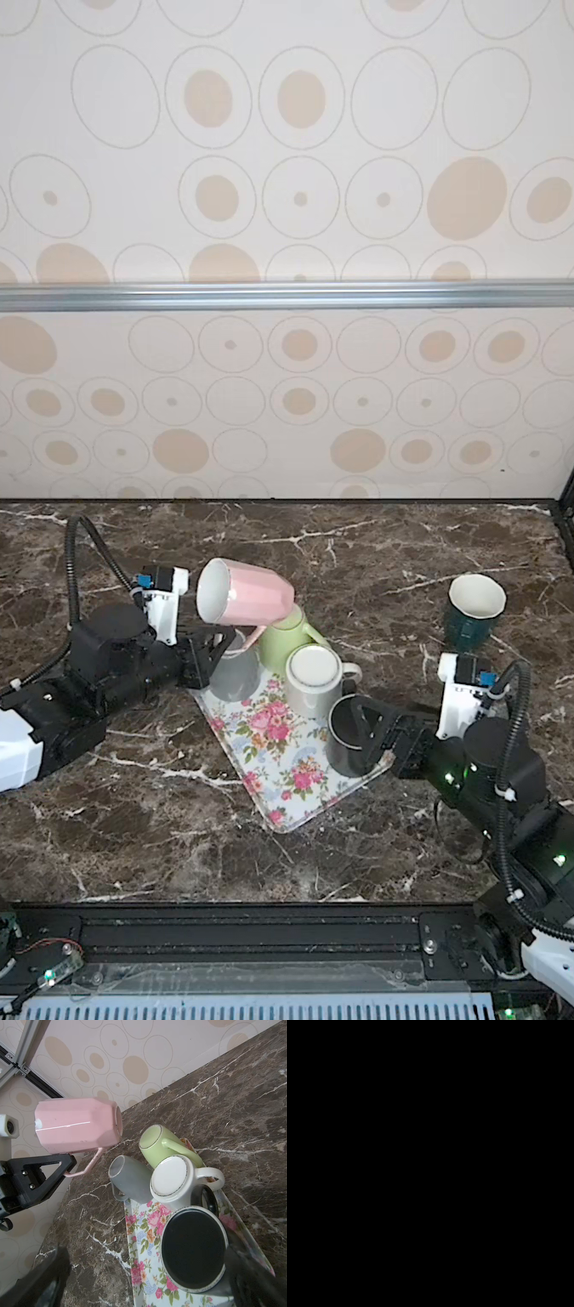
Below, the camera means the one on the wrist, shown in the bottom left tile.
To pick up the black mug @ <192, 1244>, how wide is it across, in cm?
I'd say 7.5 cm.
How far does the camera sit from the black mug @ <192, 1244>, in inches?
Somewhere near 6.7 in.
